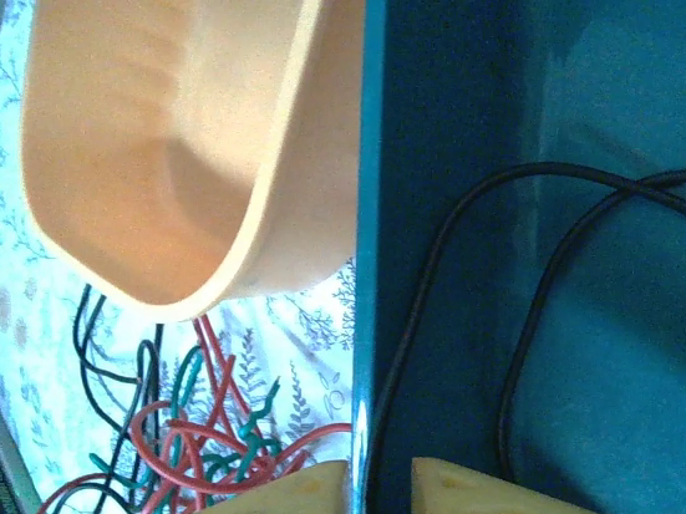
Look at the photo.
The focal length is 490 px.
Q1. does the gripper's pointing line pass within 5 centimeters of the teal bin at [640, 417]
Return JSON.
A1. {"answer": false}

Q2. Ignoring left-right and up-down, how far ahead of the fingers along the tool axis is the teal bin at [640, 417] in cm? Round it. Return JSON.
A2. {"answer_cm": 3}

